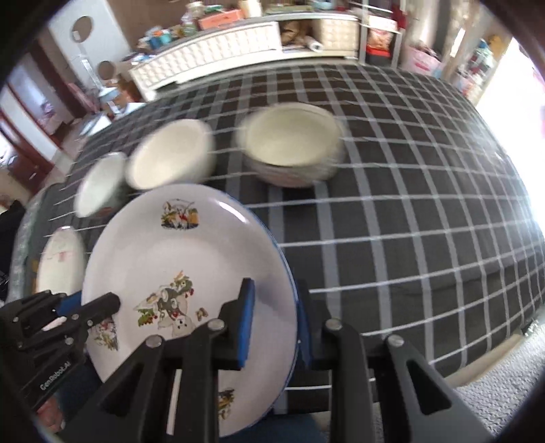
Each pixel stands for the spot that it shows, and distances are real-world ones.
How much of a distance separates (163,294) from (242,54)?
60.07 inches

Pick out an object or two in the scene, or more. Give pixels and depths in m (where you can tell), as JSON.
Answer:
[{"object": "small bowl", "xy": [99, 184], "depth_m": 0.228}, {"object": "patterned bowl", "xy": [292, 143]}, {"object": "white bowl", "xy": [170, 157]}, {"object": "plate", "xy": [184, 258], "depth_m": 0.135}]

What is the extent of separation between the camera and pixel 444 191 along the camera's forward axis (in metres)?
0.176

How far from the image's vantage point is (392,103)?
9.51 inches

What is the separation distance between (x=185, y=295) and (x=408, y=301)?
0.582 feet

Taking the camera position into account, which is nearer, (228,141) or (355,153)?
(355,153)

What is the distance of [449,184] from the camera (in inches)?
7.01

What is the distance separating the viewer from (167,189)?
12.8 cm

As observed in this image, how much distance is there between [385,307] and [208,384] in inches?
5.98

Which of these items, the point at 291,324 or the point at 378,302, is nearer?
the point at 291,324

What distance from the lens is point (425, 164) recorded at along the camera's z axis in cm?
19.2

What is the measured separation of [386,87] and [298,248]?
1.076ft

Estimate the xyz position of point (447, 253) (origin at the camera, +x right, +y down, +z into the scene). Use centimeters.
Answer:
(17.1, 2.3, 15.2)

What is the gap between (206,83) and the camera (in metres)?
0.336

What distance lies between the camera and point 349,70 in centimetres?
29.2

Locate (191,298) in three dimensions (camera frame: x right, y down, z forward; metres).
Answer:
(-0.055, 0.046, 0.127)

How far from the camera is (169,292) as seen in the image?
5.07 inches

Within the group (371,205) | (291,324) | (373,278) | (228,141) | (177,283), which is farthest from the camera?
(228,141)
